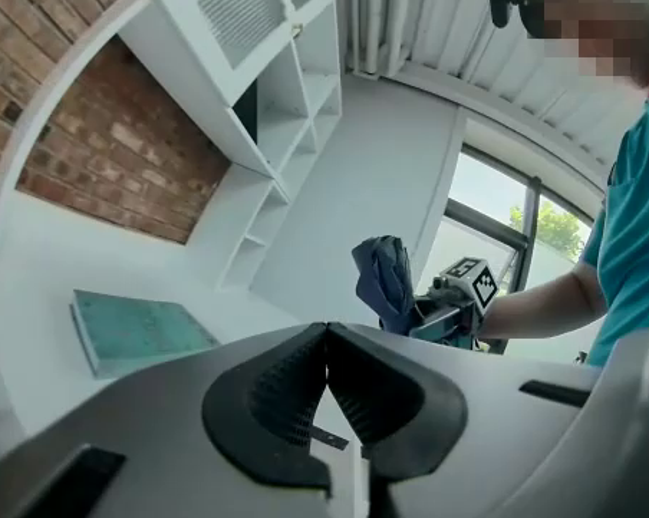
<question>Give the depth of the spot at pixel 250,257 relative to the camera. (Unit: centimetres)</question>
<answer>approx. 105.4 cm</answer>
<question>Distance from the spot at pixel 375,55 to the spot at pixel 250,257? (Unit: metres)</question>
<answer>approx. 1.590 m</answer>
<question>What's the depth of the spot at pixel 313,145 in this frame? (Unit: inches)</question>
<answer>approx. 40.3 in</answer>
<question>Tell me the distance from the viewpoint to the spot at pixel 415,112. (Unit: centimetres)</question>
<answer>approx. 140.5 cm</answer>
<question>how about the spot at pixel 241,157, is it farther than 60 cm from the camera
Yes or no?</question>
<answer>yes</answer>
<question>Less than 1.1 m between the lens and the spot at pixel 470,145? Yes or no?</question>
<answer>no</answer>
